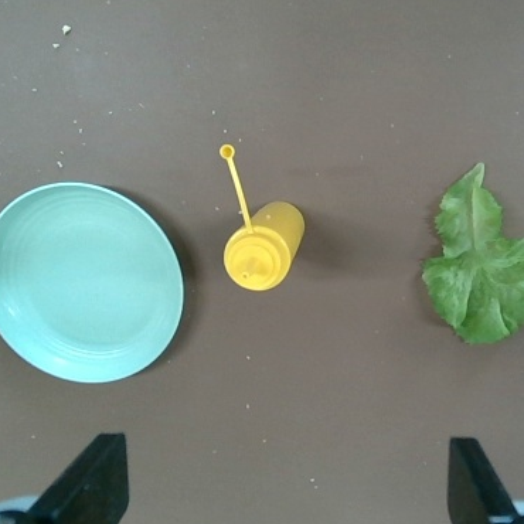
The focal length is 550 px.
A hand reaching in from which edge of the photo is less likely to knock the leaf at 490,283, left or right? left
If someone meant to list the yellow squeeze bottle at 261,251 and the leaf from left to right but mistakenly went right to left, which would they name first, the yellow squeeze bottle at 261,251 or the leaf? the leaf
